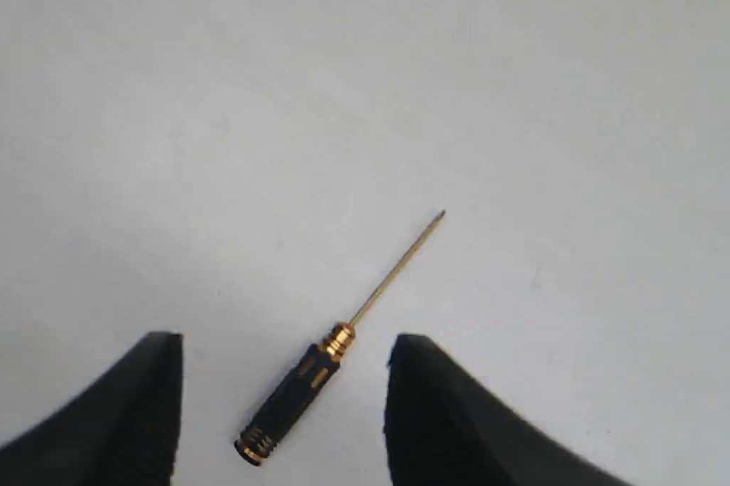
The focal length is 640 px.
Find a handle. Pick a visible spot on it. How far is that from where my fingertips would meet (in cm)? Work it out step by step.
Where the fingertips would meet: at (285, 380), depth ≈ 12.1 cm
Handle: at (293, 399), depth ≈ 33.7 cm
Ahead = object depth − fingertip depth = 33.7 − 12.1 = 21.6 cm
Right of the fingertips ≈ 0.9 cm
Down from the fingertips ≈ 5.7 cm
Distance = √(ahead² + right² + down²) = √(21.6² + 0.9² + 5.7²) = 22.4 cm
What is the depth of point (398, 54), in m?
0.386
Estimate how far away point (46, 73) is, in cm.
40.3
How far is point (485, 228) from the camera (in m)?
0.361
